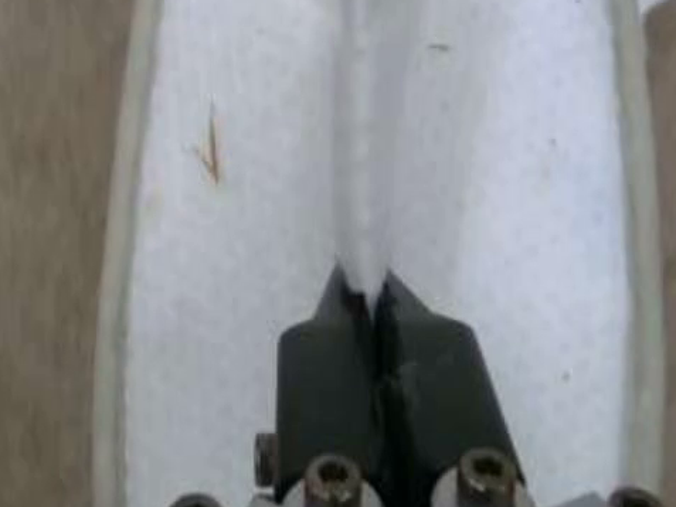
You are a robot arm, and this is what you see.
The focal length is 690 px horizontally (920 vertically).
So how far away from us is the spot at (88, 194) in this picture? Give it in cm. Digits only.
16.1
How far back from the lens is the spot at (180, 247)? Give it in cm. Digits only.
15.5
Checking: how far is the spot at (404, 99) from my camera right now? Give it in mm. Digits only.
162
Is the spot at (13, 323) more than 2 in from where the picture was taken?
Yes.
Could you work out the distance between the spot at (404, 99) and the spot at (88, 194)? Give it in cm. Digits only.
7.6
